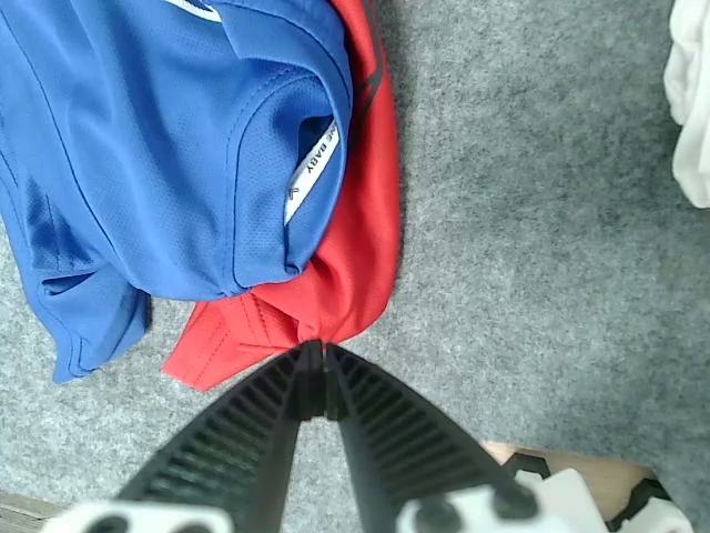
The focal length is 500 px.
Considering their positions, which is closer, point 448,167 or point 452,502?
point 452,502

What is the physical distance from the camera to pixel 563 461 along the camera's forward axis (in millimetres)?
225

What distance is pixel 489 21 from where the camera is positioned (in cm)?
20.3

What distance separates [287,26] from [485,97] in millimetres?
88

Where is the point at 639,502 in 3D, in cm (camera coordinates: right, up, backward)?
(12.5, -10.3, -21.9)

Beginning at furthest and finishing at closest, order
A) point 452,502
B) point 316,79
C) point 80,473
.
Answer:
point 80,473
point 316,79
point 452,502

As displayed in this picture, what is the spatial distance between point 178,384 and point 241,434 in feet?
0.573

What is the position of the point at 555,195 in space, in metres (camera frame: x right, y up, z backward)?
(0.084, 0.030, -0.208)

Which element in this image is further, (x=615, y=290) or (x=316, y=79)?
(x=615, y=290)

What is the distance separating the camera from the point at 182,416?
0.257 meters

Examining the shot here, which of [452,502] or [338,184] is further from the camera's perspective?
[338,184]

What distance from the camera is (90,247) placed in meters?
0.230

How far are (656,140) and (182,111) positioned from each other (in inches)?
7.16

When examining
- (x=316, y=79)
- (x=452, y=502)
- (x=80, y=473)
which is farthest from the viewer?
(x=80, y=473)

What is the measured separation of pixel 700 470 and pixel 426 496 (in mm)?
196

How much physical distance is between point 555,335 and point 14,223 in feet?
0.851

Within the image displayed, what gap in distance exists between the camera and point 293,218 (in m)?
0.188

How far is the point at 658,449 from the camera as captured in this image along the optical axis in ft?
0.704

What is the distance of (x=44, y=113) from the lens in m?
0.193

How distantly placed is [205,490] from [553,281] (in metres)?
0.173

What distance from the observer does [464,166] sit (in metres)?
0.213

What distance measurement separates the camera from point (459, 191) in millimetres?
215

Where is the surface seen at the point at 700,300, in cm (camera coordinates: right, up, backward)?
(14.1, -1.3, -20.4)
